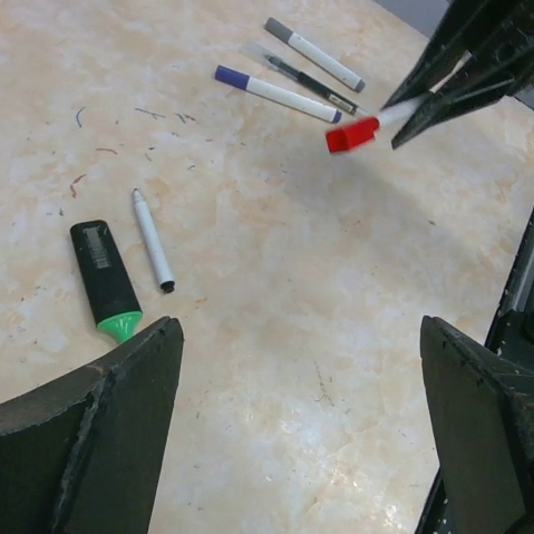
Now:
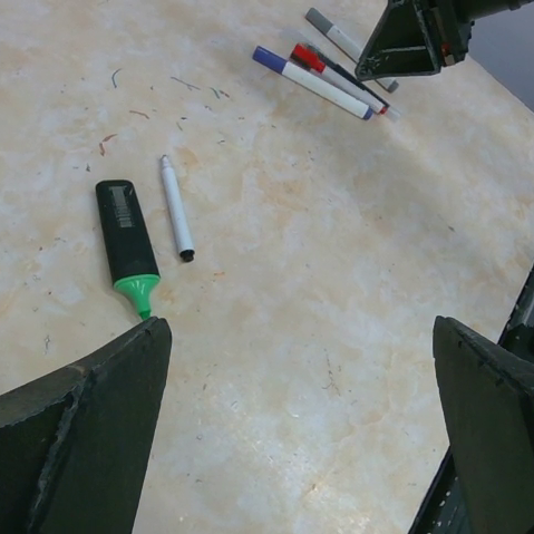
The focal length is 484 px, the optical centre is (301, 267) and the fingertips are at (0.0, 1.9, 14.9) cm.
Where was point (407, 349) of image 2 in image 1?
[397, 350]
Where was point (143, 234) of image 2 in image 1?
[121, 272]
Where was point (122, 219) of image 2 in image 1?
[98, 260]
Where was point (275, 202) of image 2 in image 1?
[251, 220]
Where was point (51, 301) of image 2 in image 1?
[38, 350]
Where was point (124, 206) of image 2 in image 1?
[99, 247]
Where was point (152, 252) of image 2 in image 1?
[131, 288]
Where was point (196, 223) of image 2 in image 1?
[173, 253]
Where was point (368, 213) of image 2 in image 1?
[346, 218]
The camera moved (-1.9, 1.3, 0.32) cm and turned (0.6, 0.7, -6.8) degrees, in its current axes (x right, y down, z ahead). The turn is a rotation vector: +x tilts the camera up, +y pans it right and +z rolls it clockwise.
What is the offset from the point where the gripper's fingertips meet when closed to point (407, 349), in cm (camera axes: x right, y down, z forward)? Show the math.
Same point in image 1: (397, 350)
Lens distortion: small
Without the rotation = (397, 350) rotated by (-0.6, -0.7, 6.8) degrees = (380, 365)
Parallax in x = 380 − 407 = -27 px
Pixels from centre = 380 − 301 = 79 px
Depth = (focal length × move right − pixels from centre × move ahead) ÷ parallax = (484 × (-1.9) − 79 × 0.32) ÷ (-27) = (-919.6 − 25.28) ÷ (-27) = -944.88 ÷ (-27) = 35.0 cm
Right of the camera = (x − centre x) × depth ÷ focal length = (407 − 301) × 35.0 ÷ 484 = 7.7 cm
Down from the camera = (y − centre y) × depth ÷ focal length = (349 − 267) × 35.0 ÷ 484 = 5.9 cm
From the fingertips = (right, down, depth) − fingertips = (7.7, 5.9, 35.0) − (0.0, 1.9, 14.9) = (7.7, 4.0, 20.1) cm
Would the fingertips close on that exact spot? no
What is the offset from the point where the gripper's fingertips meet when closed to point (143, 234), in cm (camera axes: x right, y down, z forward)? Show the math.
Same point in image 1: (121, 272)
Lens distortion: small
Without the rotation = (121, 272) rotated by (-0.6, -0.7, 6.8) degrees = (115, 255)
Parallax in x = 115 − 143 = -28 px
Pixels from centre = 115 − 301 = -186 px
Depth = (focal length × move right − pixels from centre × move ahead) ÷ parallax = (484 × (-1.9) − (-186) × 0.32) ÷ (-28) = (-919.6 − (-59.52)) ÷ (-28) = -860.08 ÷ (-28) = 30.7 cm
Right of the camera = (x − centre x) × depth ÷ focal length = (143 − 301) × 30.7 ÷ 484 = -10.0 cm
Down from the camera = (y − centre y) × depth ÷ focal length = (234 − 267) × 30.7 ÷ 484 = -2.1 cm
From the fingertips = (right, down, depth) − fingertips = (-10.0, -2.1, 30.7) − (0.0, 1.9, 14.9) = (-10.0, -4.0, 15.8) cm
Would the fingertips close on that exact spot? no
